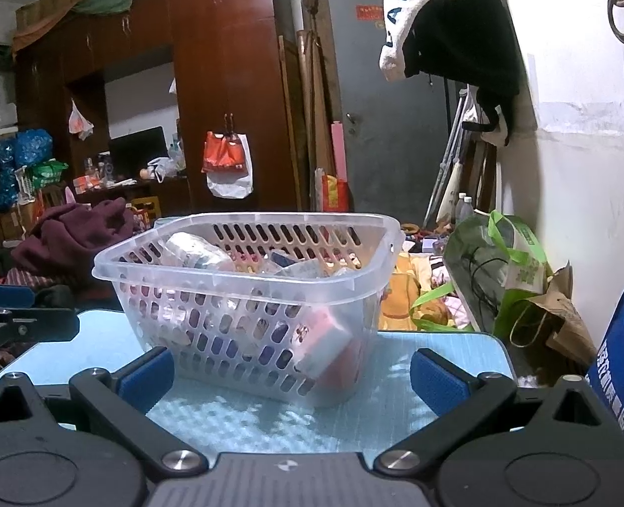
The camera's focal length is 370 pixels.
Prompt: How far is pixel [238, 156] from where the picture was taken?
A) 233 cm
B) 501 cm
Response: A

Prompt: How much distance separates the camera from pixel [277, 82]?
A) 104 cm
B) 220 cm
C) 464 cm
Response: B

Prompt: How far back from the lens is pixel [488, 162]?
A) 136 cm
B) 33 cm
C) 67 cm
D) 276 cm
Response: A

